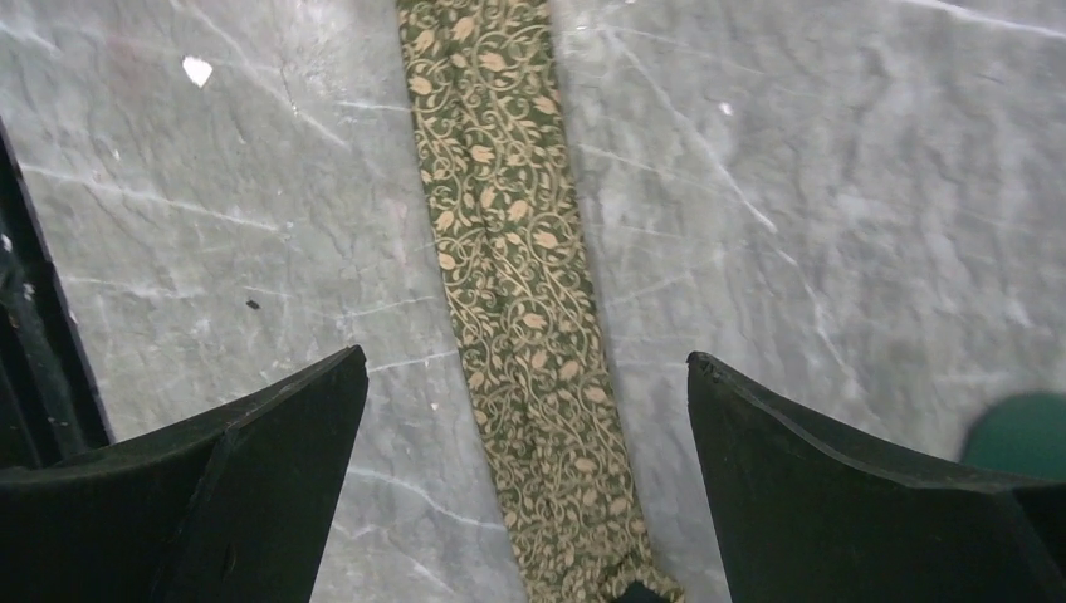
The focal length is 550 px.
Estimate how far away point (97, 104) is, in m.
0.19
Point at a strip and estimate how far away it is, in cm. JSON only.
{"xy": [498, 181], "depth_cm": 18.5}
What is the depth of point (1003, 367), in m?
0.21
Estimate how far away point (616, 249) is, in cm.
19.9
